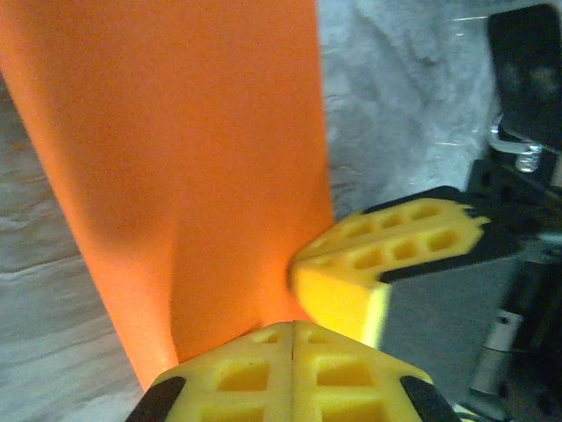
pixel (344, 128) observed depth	13.3 centimeters
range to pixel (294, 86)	10.6 centimeters
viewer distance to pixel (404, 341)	10.5 centimeters
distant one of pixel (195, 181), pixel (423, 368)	pixel (423, 368)
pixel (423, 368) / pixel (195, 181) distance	9.1 centimeters
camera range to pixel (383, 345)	10.6 centimeters
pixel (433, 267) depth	9.6 centimeters
